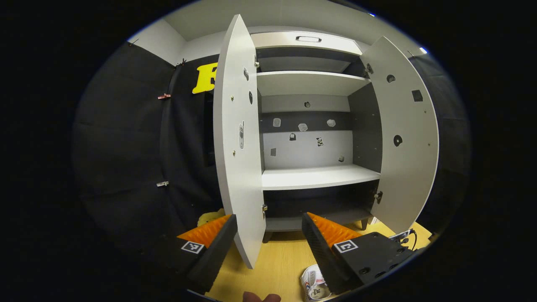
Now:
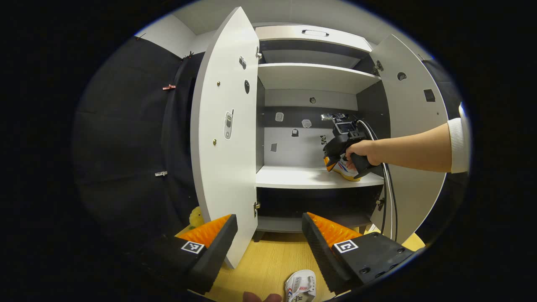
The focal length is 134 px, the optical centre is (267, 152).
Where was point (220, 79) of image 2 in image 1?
[233, 93]
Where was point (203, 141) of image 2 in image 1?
[226, 153]
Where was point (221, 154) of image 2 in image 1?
[239, 163]
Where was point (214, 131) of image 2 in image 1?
[233, 143]
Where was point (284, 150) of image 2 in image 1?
[283, 154]
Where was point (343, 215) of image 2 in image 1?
[344, 210]
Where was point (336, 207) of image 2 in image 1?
[337, 204]
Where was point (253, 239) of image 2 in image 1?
[263, 240]
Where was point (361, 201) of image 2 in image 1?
[360, 196]
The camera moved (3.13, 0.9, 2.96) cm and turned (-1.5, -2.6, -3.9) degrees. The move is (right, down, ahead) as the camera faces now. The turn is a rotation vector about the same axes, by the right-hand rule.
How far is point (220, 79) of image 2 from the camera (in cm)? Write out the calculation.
Same point in image 1: (233, 93)
Lens distortion: too large to triangulate
Estimated depth ~ 16.8 cm
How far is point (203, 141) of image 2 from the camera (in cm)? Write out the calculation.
Same point in image 1: (226, 153)
Lens distortion: too large to triangulate
Estimated depth ~ 15.1 cm
